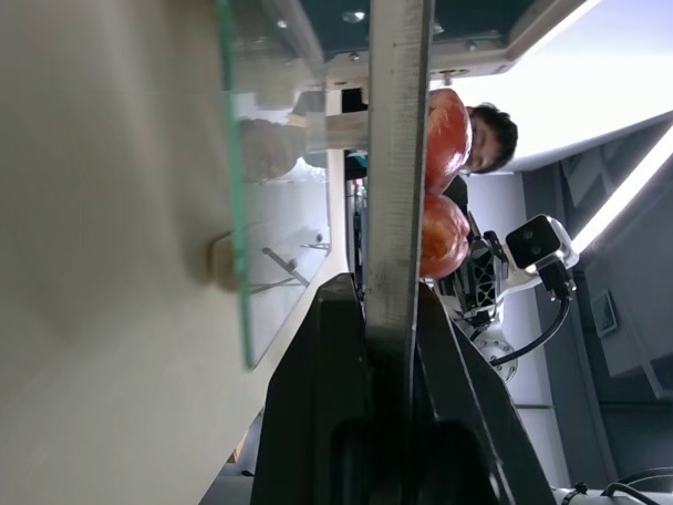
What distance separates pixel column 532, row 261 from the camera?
0.423 m.
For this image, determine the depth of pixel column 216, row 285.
0.179 m.
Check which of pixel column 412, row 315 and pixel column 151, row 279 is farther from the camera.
Pixel column 151, row 279.
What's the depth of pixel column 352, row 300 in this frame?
0.076 m.
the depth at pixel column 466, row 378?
0.062 m.
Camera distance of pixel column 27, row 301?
0.090 m.
